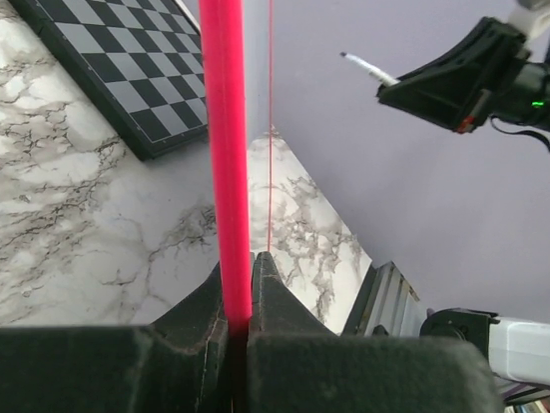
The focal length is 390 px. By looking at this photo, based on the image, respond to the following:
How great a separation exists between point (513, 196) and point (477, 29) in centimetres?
35.3

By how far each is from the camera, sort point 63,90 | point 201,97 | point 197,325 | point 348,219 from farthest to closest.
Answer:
point 348,219, point 201,97, point 63,90, point 197,325

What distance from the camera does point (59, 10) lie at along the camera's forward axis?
1.217 ft

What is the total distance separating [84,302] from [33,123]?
151 millimetres

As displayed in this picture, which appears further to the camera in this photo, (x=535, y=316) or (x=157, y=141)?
(x=535, y=316)

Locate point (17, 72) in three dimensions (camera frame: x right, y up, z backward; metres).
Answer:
(-0.213, 0.111, -0.315)

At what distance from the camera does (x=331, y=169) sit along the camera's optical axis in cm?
73.5

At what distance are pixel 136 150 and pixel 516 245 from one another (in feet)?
2.04

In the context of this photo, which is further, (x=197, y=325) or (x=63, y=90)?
(x=63, y=90)

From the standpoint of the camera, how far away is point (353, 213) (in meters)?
0.74

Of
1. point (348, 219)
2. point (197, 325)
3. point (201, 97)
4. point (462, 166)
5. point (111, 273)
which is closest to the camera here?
point (197, 325)

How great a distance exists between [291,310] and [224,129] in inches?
1.71

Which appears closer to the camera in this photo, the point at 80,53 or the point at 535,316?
the point at 80,53

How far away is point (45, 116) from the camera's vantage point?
31.2cm

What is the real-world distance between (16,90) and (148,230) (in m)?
0.15

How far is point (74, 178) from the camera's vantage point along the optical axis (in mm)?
300

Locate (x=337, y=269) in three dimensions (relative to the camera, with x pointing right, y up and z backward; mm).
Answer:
(92, -92, -575)

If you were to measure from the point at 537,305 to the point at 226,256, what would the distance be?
0.76 metres

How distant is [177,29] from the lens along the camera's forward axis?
0.56 m

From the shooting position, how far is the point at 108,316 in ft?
0.85

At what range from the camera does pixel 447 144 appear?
25.82 inches

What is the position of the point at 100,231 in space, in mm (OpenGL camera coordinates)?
(-133, -19, -292)

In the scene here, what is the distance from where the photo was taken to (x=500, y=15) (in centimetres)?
58.3
